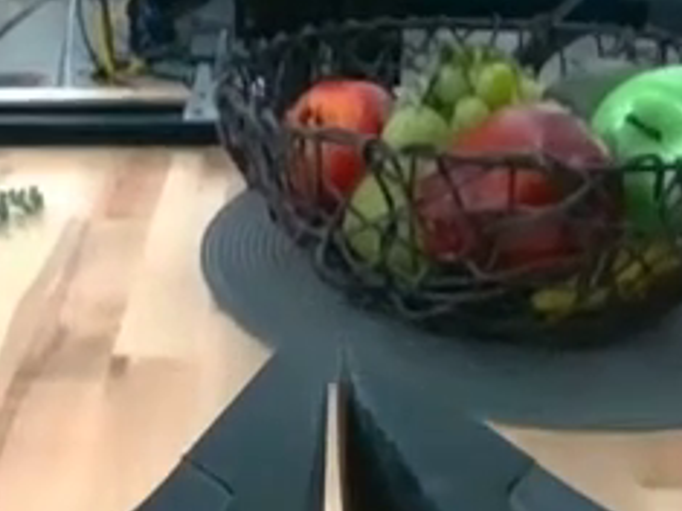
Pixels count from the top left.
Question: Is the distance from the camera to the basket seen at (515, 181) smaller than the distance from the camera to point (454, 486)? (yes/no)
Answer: no

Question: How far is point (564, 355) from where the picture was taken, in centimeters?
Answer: approximately 48.9 cm

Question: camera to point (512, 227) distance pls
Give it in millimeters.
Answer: approximately 437 mm

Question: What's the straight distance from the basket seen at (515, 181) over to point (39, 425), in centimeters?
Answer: approximately 24.1 cm

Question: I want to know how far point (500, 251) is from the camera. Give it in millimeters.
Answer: approximately 449 mm

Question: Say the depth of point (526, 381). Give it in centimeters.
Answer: approximately 46.6 cm

